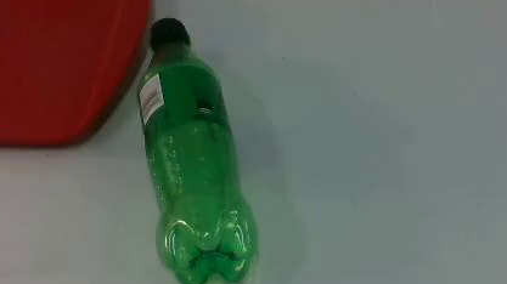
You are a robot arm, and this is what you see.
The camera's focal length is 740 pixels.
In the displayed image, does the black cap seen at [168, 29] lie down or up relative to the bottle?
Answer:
up
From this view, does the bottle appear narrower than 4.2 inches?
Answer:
yes
